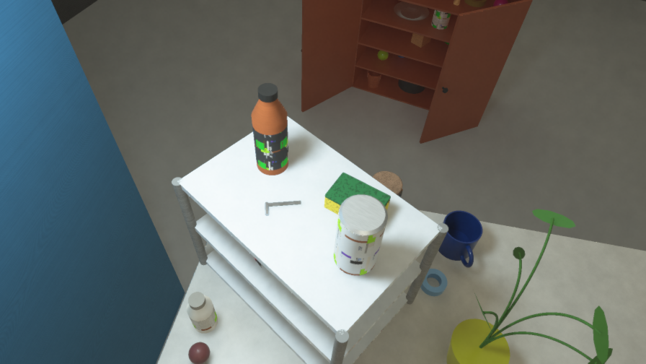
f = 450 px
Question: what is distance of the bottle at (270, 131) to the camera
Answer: 70.3 cm

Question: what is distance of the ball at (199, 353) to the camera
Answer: 83.2 cm

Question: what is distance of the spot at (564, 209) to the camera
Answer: 220.1 cm

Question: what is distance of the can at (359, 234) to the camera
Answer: 58.1 cm

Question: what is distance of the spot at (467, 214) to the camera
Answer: 101.4 cm

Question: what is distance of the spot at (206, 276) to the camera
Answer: 96.9 cm

